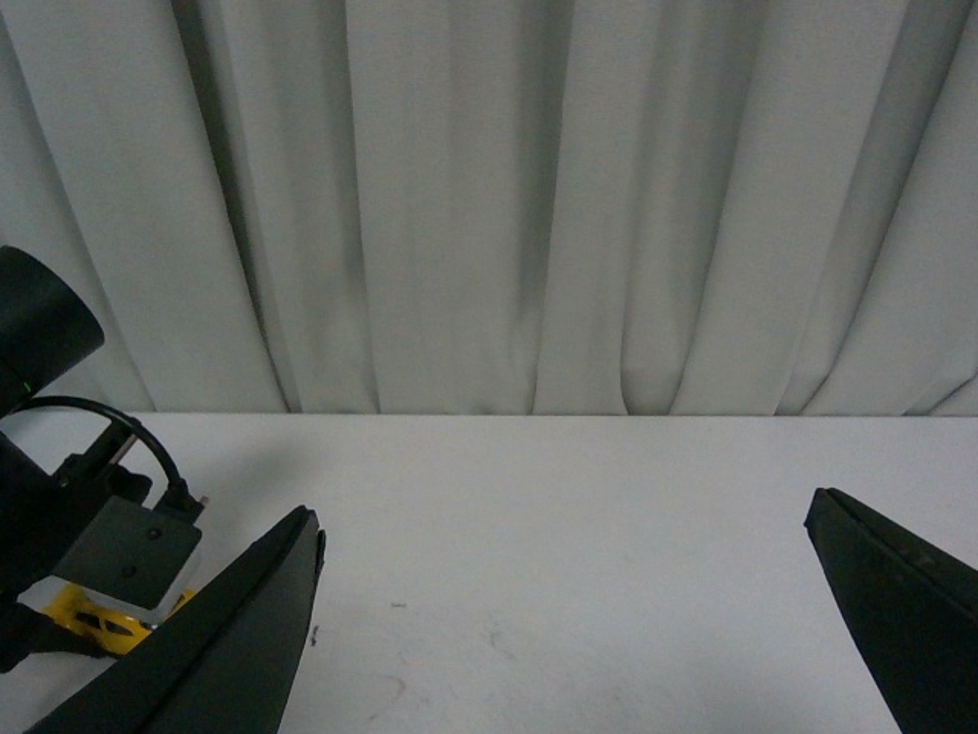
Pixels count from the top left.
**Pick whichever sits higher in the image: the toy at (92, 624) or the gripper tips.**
The gripper tips

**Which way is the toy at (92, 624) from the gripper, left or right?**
left

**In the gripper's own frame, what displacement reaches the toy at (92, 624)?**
0.244 metres to the left, 0.238 metres down and 0.159 metres forward

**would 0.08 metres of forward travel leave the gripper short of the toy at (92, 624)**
Yes

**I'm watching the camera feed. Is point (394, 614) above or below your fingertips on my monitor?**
Below

